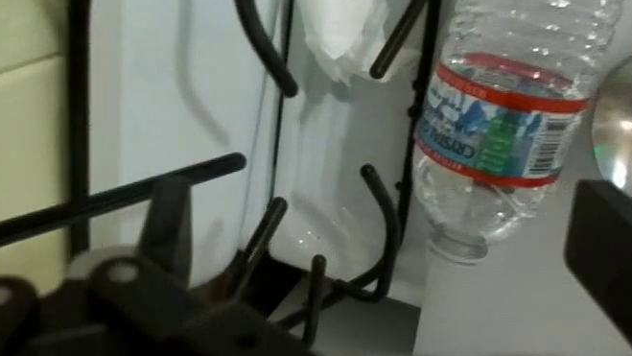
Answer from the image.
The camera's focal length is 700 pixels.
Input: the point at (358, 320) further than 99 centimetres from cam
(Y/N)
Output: N
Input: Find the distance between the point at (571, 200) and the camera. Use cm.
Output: Around 36.2 centimetres
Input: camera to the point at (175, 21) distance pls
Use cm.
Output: Around 32.3 centimetres
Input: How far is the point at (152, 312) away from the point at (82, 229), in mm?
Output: Around 260 millimetres
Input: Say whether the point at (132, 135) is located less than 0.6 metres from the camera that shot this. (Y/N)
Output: Y
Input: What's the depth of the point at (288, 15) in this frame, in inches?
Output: Around 15.5 inches
